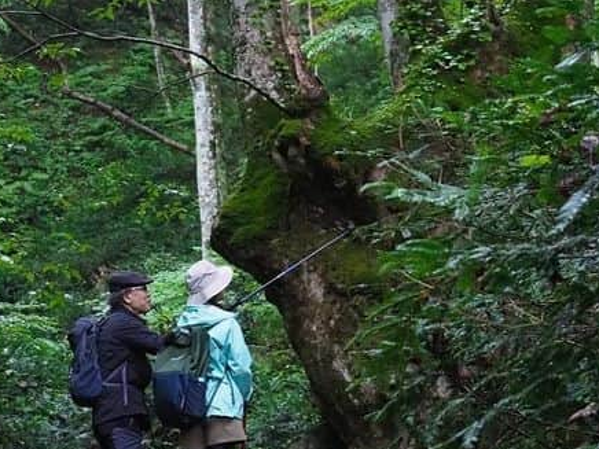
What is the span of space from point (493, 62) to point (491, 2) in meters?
0.43

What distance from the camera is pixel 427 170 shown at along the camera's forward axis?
6975 millimetres

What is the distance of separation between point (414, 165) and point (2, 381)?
465 centimetres

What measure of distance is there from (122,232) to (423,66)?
1590 centimetres

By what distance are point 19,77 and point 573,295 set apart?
7107mm

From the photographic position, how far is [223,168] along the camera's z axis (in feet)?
68.5

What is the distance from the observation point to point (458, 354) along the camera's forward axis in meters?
3.83

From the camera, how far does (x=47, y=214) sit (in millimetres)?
23990

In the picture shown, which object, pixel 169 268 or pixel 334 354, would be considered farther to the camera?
pixel 169 268

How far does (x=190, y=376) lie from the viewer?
307 inches

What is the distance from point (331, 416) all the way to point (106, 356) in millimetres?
1680

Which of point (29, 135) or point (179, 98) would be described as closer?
point (29, 135)

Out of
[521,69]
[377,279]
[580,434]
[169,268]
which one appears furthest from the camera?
[169,268]

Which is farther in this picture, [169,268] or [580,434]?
[169,268]

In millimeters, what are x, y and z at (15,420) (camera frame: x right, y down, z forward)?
(-2396, 1663, 9686)

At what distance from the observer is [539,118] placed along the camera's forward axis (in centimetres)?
322

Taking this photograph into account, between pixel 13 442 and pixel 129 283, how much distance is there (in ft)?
8.20

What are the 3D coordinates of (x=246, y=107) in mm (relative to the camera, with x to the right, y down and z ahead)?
(-392, -874, 8486)

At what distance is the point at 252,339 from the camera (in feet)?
54.7

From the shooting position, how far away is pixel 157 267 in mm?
21168

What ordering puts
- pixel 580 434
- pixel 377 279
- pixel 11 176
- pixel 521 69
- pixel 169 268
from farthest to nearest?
pixel 11 176 > pixel 169 268 > pixel 377 279 > pixel 580 434 > pixel 521 69

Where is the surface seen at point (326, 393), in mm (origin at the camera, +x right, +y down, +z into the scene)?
(193, 1202, 8039)

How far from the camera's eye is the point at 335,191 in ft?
27.0
